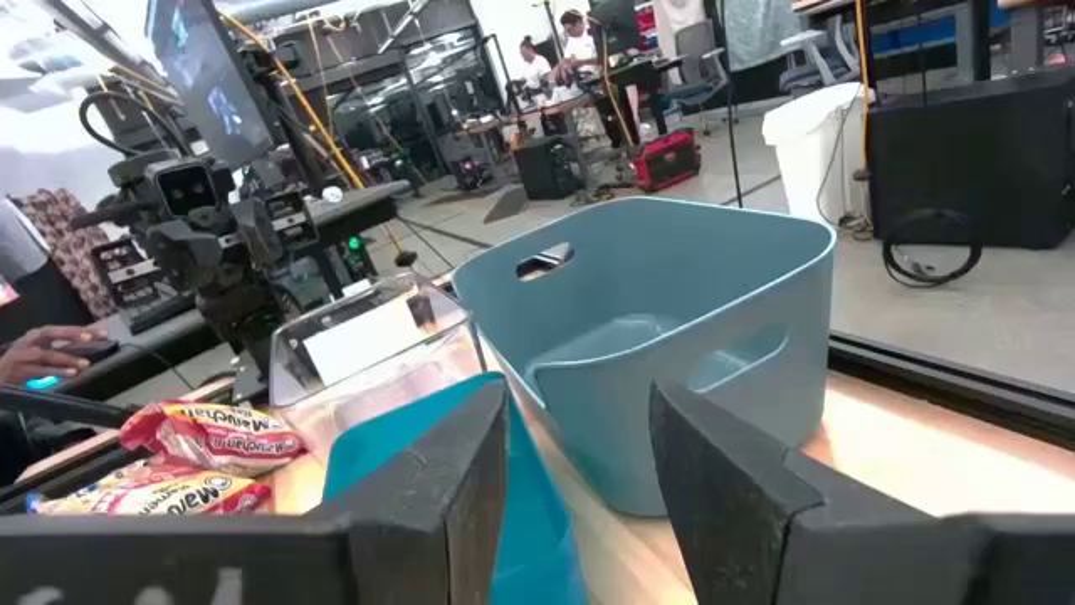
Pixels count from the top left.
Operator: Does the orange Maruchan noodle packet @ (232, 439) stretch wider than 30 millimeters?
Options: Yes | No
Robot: Yes
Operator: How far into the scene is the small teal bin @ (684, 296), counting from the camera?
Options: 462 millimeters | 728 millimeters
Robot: 462 millimeters
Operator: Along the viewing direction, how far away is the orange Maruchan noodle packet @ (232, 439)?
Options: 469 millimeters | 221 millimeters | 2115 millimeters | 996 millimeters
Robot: 469 millimeters
